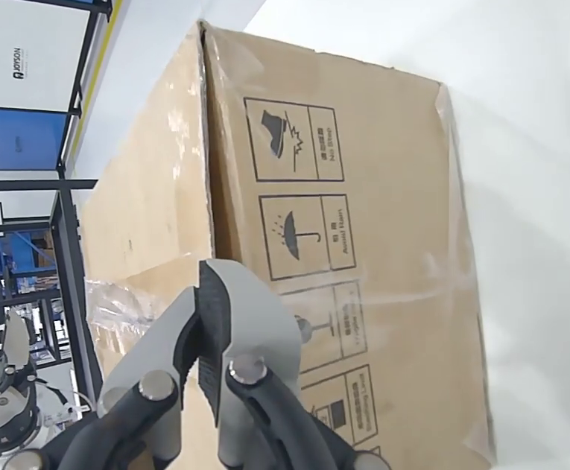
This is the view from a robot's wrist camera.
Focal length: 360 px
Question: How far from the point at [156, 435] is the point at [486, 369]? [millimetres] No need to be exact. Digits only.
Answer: 221

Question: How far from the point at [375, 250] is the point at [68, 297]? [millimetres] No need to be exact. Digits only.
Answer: 1031

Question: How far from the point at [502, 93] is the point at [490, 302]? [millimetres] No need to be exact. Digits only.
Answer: 115

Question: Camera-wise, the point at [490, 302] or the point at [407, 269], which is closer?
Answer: point at [407, 269]

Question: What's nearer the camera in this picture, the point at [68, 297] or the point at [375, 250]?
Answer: point at [375, 250]

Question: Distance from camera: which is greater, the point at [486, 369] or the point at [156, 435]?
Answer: point at [486, 369]

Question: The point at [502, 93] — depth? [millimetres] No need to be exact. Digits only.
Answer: 214

